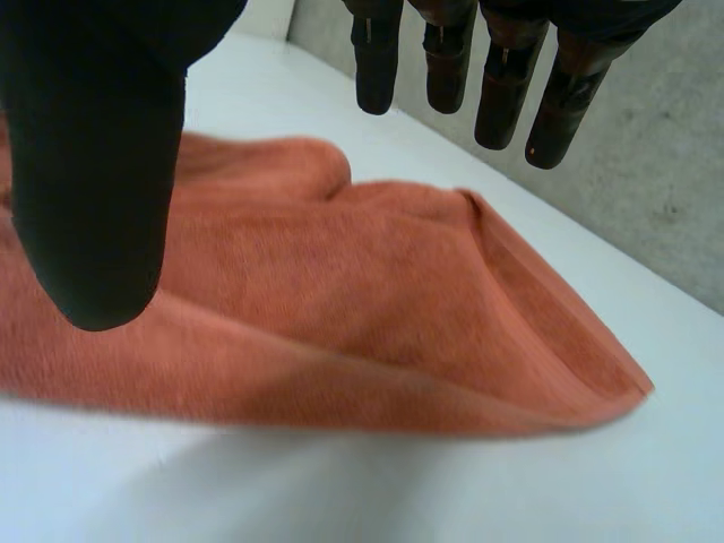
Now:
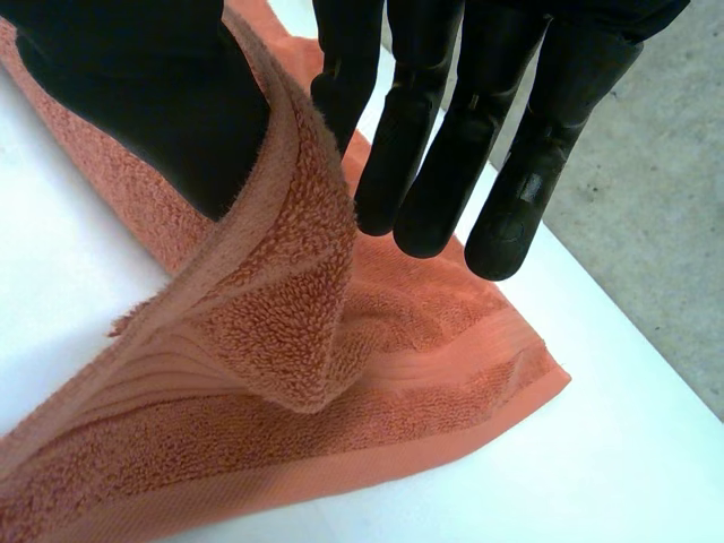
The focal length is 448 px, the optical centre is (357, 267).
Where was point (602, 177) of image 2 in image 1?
[678, 196]
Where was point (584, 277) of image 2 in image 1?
[688, 302]
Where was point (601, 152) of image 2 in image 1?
[669, 173]
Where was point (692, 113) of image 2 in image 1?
out of view
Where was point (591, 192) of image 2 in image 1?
[670, 215]
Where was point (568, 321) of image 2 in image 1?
[687, 354]
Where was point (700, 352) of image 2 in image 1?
out of view
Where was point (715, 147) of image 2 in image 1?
out of view
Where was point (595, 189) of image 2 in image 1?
[674, 210]
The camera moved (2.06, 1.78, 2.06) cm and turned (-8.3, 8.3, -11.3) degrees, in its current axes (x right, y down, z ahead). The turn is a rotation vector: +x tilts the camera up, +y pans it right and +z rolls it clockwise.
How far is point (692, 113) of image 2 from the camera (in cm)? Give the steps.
Match in image 1: out of view, so can't triangulate
Depth by eye ≈ 50.9 cm
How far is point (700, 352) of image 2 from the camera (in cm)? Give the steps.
Match in image 1: out of view, so can't triangulate
Depth by eye ≈ 54.9 cm
